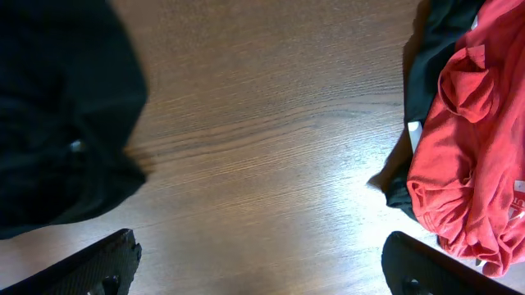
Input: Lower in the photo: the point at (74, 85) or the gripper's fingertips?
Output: the gripper's fingertips
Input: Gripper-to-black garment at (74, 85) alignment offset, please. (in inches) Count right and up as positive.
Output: [-7.3, 0.7]
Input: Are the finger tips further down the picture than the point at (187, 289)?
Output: no
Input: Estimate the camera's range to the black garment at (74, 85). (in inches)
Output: 10.3
